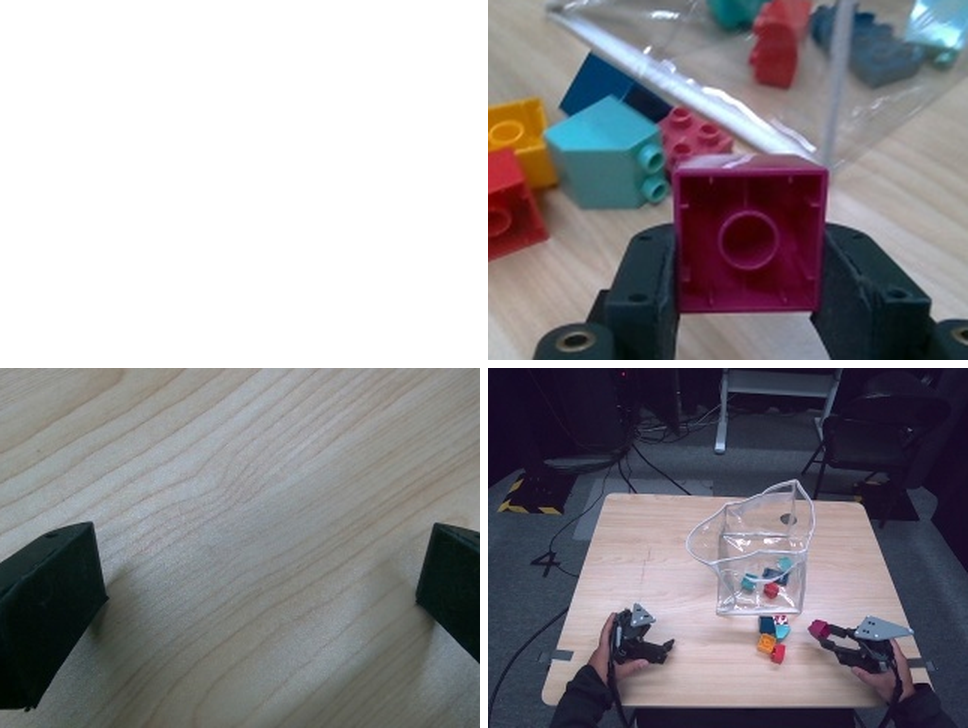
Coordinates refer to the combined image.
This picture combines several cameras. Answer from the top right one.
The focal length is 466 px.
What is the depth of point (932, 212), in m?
0.184
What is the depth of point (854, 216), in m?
0.183
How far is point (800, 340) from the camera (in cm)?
15.0
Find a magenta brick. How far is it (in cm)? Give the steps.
Location: (749, 235)
Edge pixels: (679, 233), (823, 233)
Size in the image = 823 − 679 = 144 px
Physical size ≈ 3.0 cm
Depth = focal length × physical size / size in the image = 466 × 3.0 / 144 = 9.7 cm
